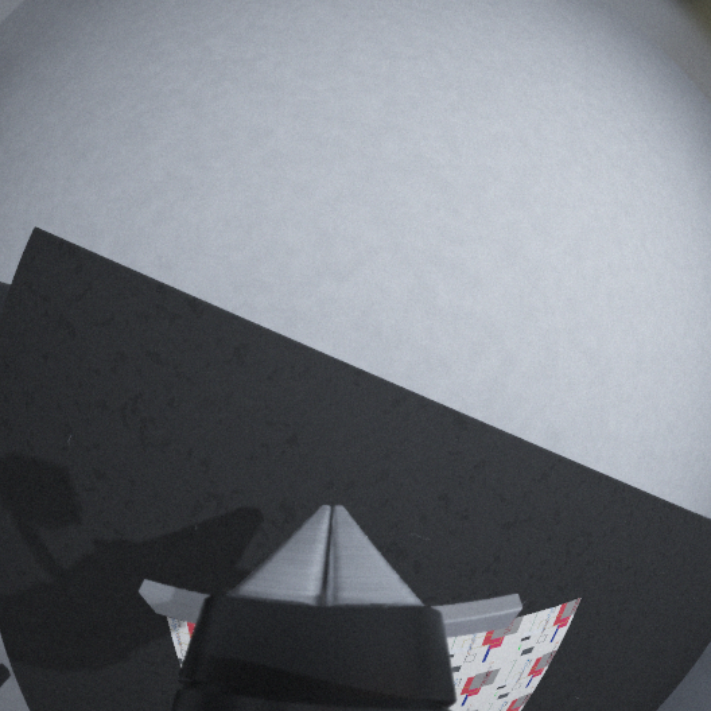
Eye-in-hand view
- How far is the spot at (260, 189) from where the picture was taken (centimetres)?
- 84.4 centimetres
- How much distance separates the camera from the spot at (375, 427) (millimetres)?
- 157 millimetres
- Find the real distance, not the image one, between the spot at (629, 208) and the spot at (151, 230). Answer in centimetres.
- 179.7 centimetres
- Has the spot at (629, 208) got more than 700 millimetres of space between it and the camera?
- Yes
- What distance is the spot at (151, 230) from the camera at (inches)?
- 31.7 inches
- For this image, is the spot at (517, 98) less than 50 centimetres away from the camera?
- No
